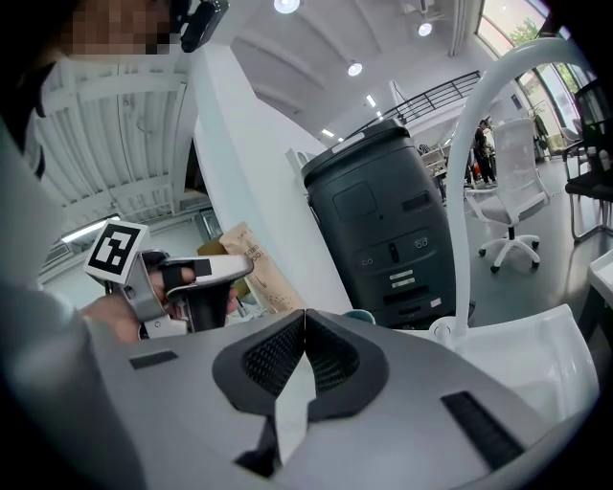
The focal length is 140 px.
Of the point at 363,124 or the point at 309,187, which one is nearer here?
the point at 309,187

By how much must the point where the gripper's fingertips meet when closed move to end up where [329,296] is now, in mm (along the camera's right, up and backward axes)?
(93, -158, -429)

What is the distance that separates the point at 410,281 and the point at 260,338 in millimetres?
655

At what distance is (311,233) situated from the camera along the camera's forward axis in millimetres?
553

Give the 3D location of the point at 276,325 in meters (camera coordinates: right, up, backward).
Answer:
(-0.019, -0.051, -0.079)

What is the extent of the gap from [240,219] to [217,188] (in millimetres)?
1052

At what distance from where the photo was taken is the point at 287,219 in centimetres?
48.2

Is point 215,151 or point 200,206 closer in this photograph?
point 215,151

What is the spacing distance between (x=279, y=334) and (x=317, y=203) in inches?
23.30

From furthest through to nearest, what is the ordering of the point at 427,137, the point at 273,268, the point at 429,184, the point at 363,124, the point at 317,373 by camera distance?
1. the point at 363,124
2. the point at 427,137
3. the point at 429,184
4. the point at 273,268
5. the point at 317,373

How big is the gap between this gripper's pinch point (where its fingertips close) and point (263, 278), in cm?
10.0

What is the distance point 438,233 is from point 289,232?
56.5 cm

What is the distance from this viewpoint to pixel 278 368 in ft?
0.238

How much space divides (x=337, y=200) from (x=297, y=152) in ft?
5.598

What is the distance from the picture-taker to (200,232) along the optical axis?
2055mm

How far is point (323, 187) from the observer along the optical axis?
0.581 m

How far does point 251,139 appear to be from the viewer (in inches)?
17.68

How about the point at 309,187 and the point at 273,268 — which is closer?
the point at 273,268

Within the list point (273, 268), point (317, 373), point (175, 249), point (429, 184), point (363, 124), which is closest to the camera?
point (317, 373)

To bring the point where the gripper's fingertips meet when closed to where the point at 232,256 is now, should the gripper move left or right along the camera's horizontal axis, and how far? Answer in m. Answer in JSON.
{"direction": "left", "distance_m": 0.086}

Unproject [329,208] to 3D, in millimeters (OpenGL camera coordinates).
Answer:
(93, 139, -593)

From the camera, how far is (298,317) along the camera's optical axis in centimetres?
9.5

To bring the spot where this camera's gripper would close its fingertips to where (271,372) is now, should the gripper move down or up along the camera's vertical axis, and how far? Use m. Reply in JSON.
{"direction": "down", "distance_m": 0.025}

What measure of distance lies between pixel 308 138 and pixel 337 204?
282.3 cm

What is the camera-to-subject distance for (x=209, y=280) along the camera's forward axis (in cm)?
13.4

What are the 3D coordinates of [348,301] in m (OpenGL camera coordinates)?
(0.182, -0.273, -0.612)

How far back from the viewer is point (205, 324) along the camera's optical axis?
14.1 cm
